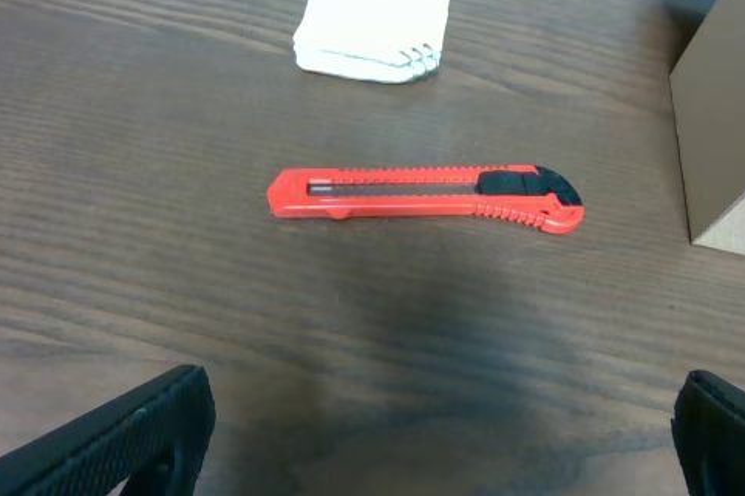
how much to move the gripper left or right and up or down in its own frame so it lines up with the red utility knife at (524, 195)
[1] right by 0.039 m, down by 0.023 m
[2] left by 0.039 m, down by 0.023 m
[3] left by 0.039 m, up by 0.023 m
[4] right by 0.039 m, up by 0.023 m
1
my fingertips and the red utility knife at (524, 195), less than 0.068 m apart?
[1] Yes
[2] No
2
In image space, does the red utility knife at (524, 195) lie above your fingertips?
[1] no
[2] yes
2
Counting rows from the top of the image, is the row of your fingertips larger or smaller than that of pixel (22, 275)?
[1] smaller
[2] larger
2
